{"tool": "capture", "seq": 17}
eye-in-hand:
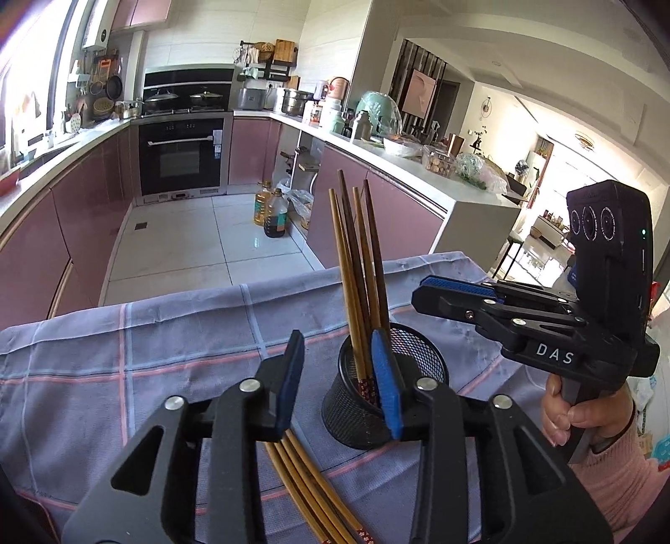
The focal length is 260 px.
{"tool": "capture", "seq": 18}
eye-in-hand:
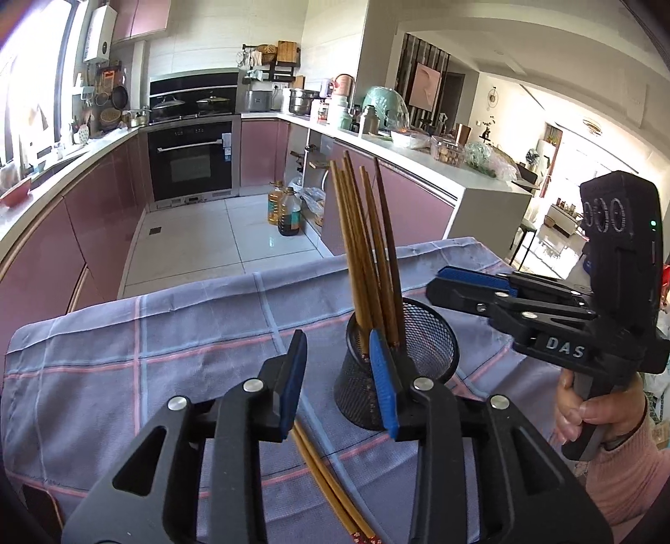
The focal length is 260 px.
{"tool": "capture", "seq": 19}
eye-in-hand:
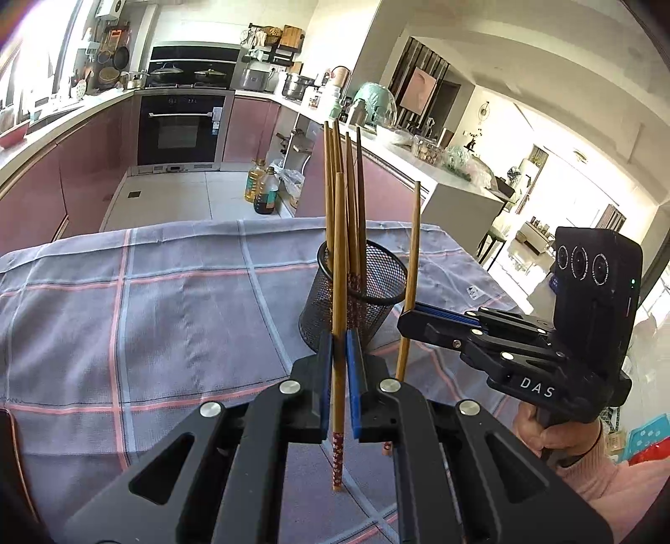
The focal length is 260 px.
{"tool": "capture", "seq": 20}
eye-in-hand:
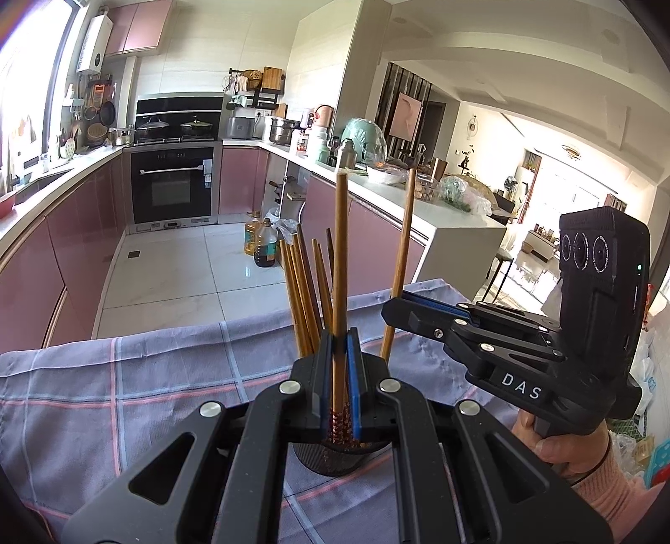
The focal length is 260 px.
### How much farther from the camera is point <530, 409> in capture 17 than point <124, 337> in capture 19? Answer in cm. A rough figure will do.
7 centimeters

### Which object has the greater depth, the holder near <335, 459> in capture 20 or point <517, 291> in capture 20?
point <517, 291> in capture 20

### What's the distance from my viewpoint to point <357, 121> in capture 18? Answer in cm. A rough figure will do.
about 124 centimeters

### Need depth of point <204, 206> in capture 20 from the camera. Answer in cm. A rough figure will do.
about 201 centimeters

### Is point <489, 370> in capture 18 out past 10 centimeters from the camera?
yep

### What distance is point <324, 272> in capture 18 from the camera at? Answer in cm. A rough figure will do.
about 35 centimeters

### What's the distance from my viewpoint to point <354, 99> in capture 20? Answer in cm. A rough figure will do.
about 150 centimeters

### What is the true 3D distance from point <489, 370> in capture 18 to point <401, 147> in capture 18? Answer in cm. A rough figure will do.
about 93 centimeters

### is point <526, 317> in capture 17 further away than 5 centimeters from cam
yep

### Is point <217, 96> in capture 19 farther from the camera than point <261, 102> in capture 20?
nope

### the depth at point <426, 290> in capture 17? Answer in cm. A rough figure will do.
about 15 centimeters

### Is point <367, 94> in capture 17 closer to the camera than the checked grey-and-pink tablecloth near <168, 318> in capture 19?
nope

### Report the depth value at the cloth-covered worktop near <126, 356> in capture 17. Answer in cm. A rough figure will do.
about 20 centimeters

